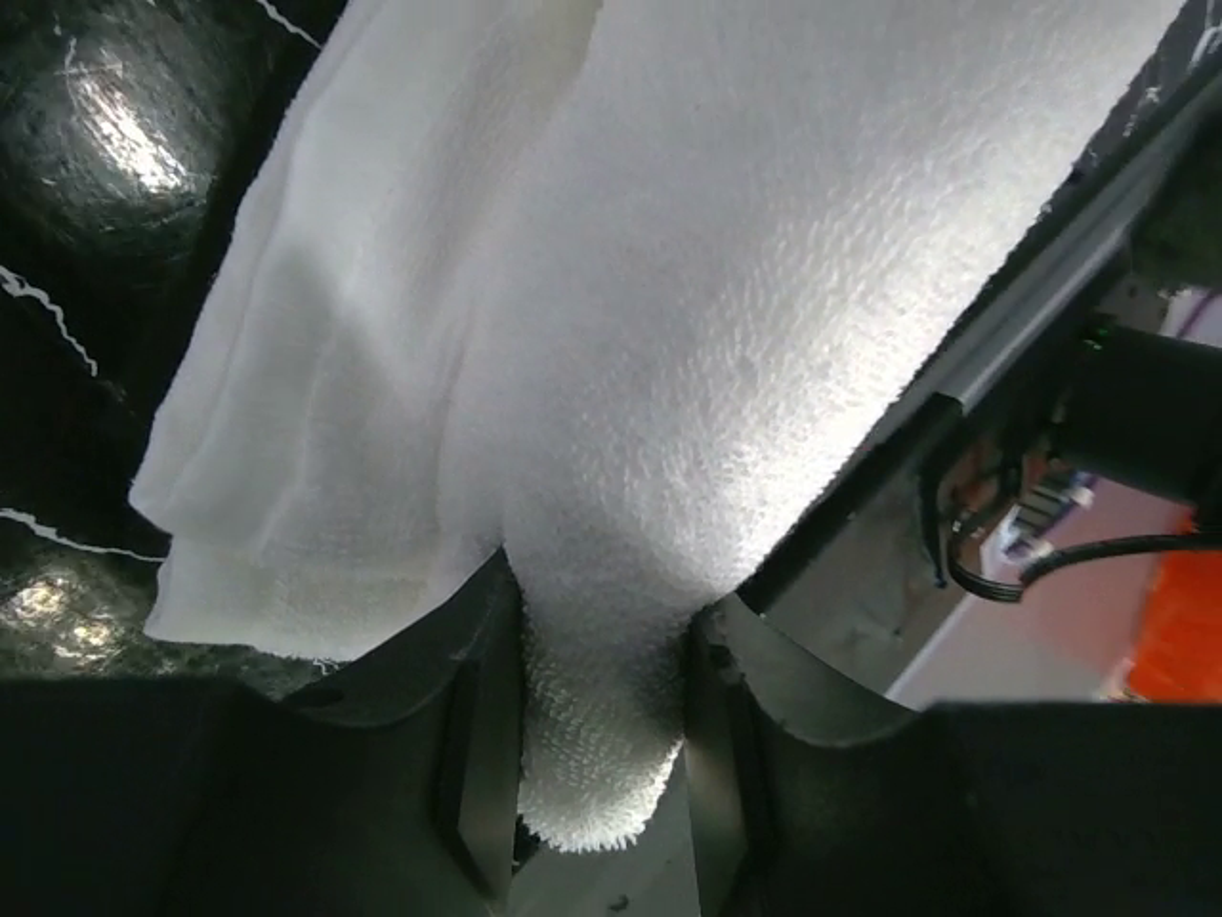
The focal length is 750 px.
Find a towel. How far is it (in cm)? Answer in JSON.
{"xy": [583, 277], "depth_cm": 9.8}
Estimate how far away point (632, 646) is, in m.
0.109
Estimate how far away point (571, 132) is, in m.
0.101
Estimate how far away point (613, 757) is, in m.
0.118
